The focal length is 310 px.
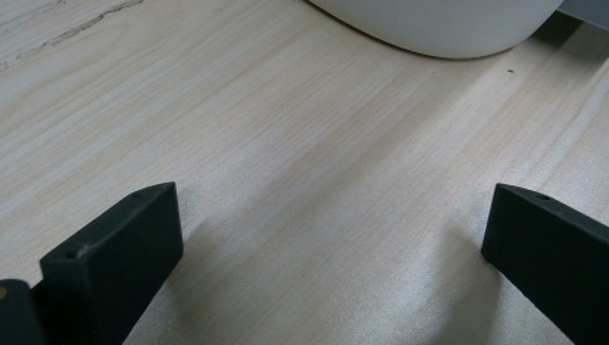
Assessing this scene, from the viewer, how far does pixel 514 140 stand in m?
0.12

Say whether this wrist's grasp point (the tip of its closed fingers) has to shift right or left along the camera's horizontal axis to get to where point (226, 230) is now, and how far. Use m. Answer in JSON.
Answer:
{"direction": "left", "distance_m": 0.035}

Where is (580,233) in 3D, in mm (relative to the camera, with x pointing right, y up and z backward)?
(56, -12, -62)

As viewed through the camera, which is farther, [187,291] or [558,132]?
[558,132]

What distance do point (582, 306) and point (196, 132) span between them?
119 millimetres

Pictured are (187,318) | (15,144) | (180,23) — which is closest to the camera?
(187,318)

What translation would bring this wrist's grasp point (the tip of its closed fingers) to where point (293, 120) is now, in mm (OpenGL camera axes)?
(-14, 28, -7)

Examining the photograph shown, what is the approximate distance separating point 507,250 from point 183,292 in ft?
0.30

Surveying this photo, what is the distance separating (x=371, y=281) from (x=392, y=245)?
0.044 ft

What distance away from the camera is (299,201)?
10.5 cm

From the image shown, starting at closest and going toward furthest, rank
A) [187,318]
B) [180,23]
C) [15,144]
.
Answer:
[187,318]
[15,144]
[180,23]

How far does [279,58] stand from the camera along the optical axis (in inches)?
5.29

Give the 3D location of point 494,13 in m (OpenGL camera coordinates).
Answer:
(0.068, 0.057, -0.111)

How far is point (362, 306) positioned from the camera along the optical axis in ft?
0.30

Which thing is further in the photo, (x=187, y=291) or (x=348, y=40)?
(x=348, y=40)

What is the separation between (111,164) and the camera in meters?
0.11

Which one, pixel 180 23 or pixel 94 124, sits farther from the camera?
pixel 180 23

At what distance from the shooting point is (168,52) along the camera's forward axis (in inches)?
5.35

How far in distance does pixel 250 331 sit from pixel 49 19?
0.549 feet

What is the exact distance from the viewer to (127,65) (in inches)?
5.22

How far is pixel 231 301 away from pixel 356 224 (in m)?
0.04

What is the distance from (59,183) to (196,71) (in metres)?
0.07

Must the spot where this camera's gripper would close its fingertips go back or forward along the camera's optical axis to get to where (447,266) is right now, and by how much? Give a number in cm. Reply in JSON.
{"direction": "back", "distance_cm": 1.8}

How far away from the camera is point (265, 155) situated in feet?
0.37

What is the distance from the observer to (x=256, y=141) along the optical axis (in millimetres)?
116

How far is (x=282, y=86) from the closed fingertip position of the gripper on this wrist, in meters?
0.05

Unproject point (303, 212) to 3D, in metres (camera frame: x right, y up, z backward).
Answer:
(0.000, -0.013, -0.104)
